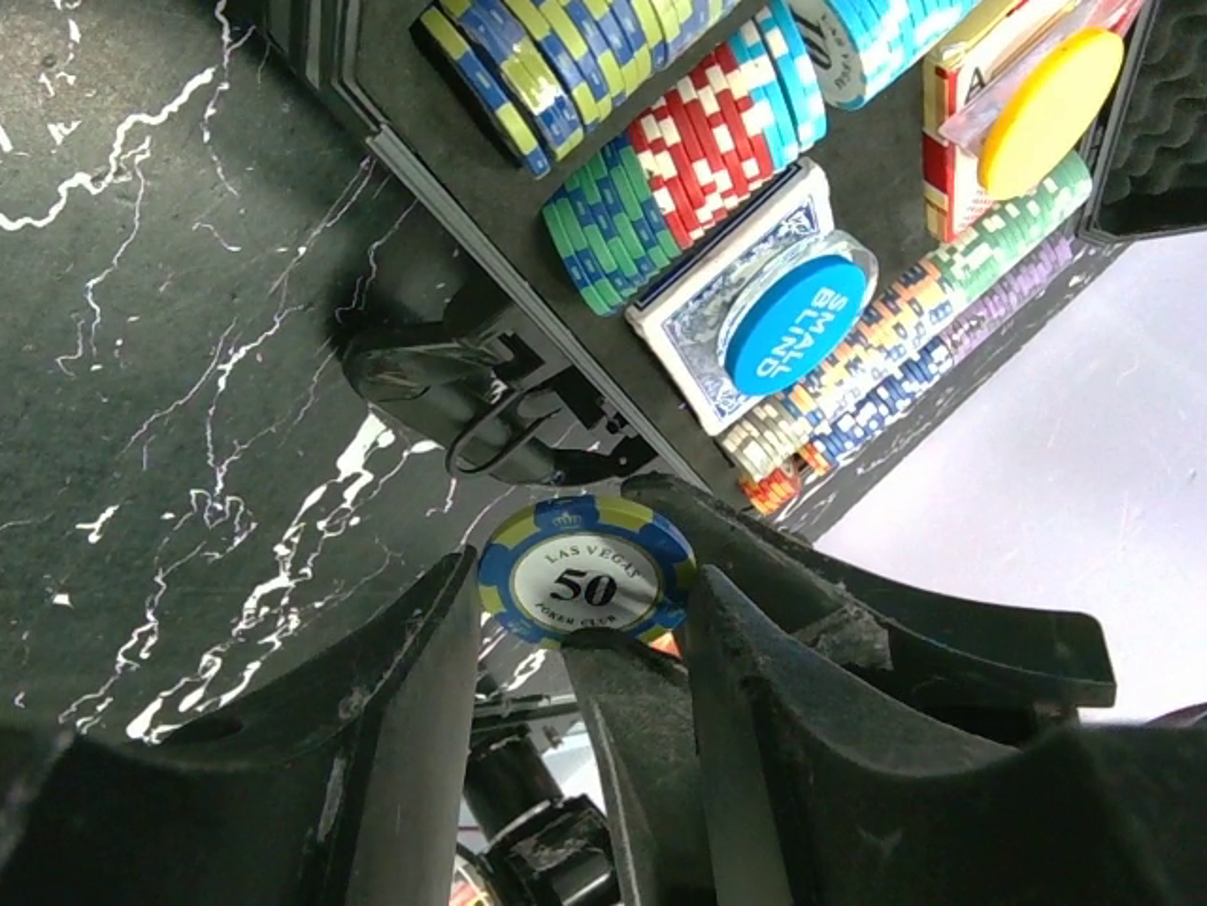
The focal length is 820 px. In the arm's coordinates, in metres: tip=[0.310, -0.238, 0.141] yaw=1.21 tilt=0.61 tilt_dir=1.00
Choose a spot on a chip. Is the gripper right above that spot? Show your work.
Chip: at (587, 561)
Going straight down, the gripper lands at: (579, 557)
Gap right in the picture ≈ -0.001 m
Gap up in the picture ≈ 0.005 m
Picture right, in the arm's axes = (cos(yaw), sin(yaw)) = (cos(1.21), sin(1.21)) = (0.353, 0.936)
Picture up, in the arm's axes = (-sin(yaw), cos(yaw)) = (-0.936, 0.353)
Move = gap right * picture right + gap up * picture up = -0.001 * (0.353, 0.936) + 0.005 * (-0.936, 0.353) = (-0.005, 0.001) m
New position = tip + move = (0.310, -0.238) + (-0.005, 0.001) = (0.305, -0.237) m
Length of the move = sqrt((-0.005)^2 + 0.001^2) = 0.005 m
Lined up (within 0.02 m)? 0.005 < 0.02, so yes
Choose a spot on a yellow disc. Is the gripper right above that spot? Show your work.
Yellow disc: at (1049, 114)
Going straight down, the gripper lands at: (579, 557)
Gap right in the picture ≈ 0.189 m
Gap up in the picture ≈ -0.003 m
Picture right, in the arm's axes = (cos(yaw), sin(yaw)) = (cos(1.21), sin(1.21)) = (0.353, 0.936)
Picture up, in the arm's axes = (-sin(yaw), cos(yaw)) = (-0.936, 0.353)
Move = gap right * picture right + gap up * picture up = 0.189 * (0.353, 0.936) + (-0.003) * (-0.936, 0.353) = (0.070, 0.176) m
New position = tip + move = (0.310, -0.238) + (0.070, 0.176) = (0.380, -0.062) m
Length of the move = sqrt(0.070^2 + 0.176^2) = 0.189 m
Lined up (within 0.02 m)? 0.189 >= 0.02, so no
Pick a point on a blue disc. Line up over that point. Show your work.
Blue disc: at (798, 319)
Going straight down, the gripper lands at: (579, 557)
Gap right in the picture ≈ 0.107 m
Gap up in the picture ≈ -0.042 m (as if seen from straight overhead; perspective puts the point's pixel above the landing spot)
Picture right, in the arm's axes = (cos(yaw), sin(yaw)) = (cos(1.21), sin(1.21)) = (0.353, 0.936)
Picture up, in the arm's axes = (-sin(yaw), cos(yaw)) = (-0.936, 0.353)
Move = gap right * picture right + gap up * picture up = 0.107 * (0.353, 0.936) + (-0.042) * (-0.936, 0.353) = (0.077, 0.085) m
New position = tip + move = (0.310, -0.238) + (0.077, 0.085) = (0.387, -0.153) m
Length of the move = sqrt(0.077^2 + 0.085^2) = 0.115 m
Lined up before moving (within 0.02 m)? 0.115 >= 0.02, so no
